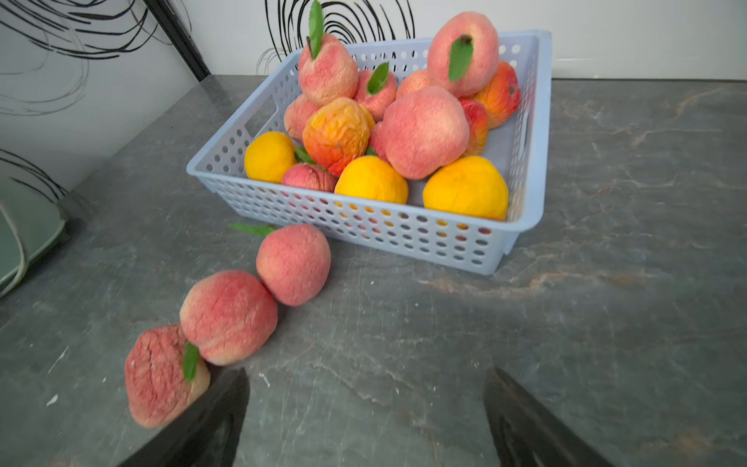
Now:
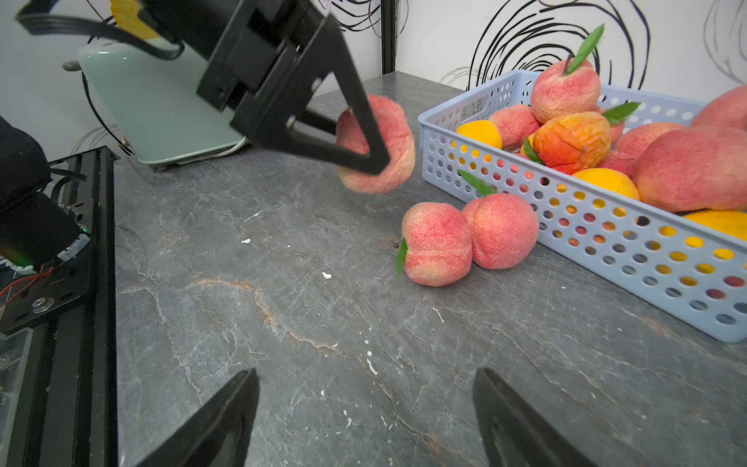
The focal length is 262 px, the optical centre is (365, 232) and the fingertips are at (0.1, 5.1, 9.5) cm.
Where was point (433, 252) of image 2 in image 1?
[213, 341]
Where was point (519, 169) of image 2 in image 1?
[288, 193]
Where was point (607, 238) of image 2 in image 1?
[380, 229]
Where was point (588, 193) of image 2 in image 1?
[341, 201]
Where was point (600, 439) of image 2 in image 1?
[403, 435]
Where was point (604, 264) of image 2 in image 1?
[393, 246]
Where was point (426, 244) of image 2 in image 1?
[201, 339]
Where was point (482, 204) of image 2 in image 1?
[260, 252]
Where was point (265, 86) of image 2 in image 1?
out of view
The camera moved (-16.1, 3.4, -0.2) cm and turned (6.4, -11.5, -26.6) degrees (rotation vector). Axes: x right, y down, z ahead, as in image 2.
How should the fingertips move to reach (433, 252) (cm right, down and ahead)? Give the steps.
In image 1: (213, 341)
Lens distortion: small
Without the rotation = (213, 341) rotated by (-6.4, 11.5, 26.6) degrees = (236, 298)
Disparity in x = 236 - 433 = -197 px
Pixels from centre = 236 - 365 = -129 px
Depth = (focal length * move right - pixels from centre * move ahead) / disparity = (262 * (-16.1) - (-129) * (-0.2)) / (-197) = (-4218.2 - 25.8) / (-197) = -4244 / (-197) = 21.5 cm
Right of the camera = (x - centre x) * depth / focal length = (433 - 365) * 21.5 / 262 = 5.6 cm
Down from the camera = (y - centre y) * depth / focal length = (252 - 232) * 21.5 / 262 = 1.6 cm
From the fingertips = (right, down, depth) - fingertips = (5.6, 1.6, 21.5) - (0.1, 5.1, 9.5) = (5.5, -3.5, 12.0) cm
Between the fingers? no
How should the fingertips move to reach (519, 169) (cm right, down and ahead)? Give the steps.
In image 1: (288, 193)
Lens distortion: small
Without the rotation = (288, 193) rotated by (-6.4, 11.5, 26.6) degrees = (359, 205)
Disparity in x = 359 - 519 = -160 px
Pixels from centre = 359 - 365 = -6 px
Depth = (focal length * move right - pixels from centre * move ahead) / disparity = (262 * (-16.1) - (-6) * (-0.2)) / (-160) = (-4218.2 - 1.2) / (-160) = -4219.4 / (-160) = 26.4 cm
Right of the camera ~ 15.6 cm
Down from the camera ~ -5.9 cm
From the fingertips = (right, down, depth) - fingertips = (15.6, -5.9, 26.4) - (0.1, 5.1, 9.5) = (15.5, -11.0, 16.9) cm
Between the fingers? no
